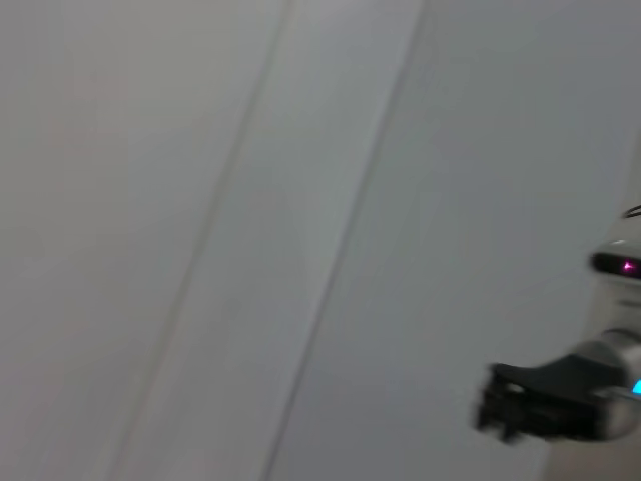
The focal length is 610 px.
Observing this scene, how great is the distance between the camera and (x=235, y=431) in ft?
2.775

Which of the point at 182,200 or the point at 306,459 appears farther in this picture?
the point at 306,459

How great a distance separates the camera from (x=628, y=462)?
1.598 meters

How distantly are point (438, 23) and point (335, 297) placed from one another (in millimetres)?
514

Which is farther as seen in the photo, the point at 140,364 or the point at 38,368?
the point at 140,364

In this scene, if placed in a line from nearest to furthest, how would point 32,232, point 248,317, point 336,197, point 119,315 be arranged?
1. point 32,232
2. point 119,315
3. point 248,317
4. point 336,197

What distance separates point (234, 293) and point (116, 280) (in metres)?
0.215

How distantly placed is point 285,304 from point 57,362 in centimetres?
41.6

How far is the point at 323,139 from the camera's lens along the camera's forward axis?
2.828ft

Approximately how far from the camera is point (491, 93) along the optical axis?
1022 mm

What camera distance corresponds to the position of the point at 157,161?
0.561m

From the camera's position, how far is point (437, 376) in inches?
36.97

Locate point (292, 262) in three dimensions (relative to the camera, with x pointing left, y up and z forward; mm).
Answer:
(30, -27, 876)

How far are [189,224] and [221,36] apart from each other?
0.189m

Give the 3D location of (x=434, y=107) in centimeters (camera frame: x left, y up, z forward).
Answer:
(-20.4, 23.1, 104.2)

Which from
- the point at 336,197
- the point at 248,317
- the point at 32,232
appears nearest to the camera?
the point at 32,232

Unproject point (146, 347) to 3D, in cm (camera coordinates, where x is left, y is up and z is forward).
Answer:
(16.7, -10.4, 61.4)

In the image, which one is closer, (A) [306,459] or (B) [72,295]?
(B) [72,295]

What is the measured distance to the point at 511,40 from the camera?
1.037m

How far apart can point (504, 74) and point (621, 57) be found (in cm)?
18.0

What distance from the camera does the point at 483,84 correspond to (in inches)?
40.53

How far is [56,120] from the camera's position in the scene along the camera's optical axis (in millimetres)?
451

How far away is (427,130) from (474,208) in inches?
6.27
